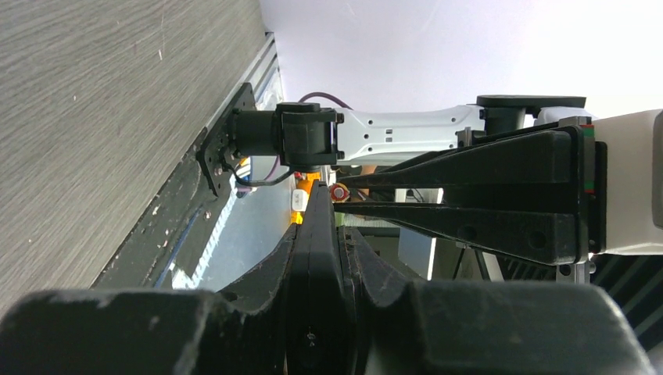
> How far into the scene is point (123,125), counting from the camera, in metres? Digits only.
0.263
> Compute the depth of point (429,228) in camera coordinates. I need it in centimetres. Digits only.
18.2
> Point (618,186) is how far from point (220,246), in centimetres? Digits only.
40.9
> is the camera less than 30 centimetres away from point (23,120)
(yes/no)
yes
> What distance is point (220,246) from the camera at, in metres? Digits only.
0.441
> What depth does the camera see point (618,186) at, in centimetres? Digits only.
14.1
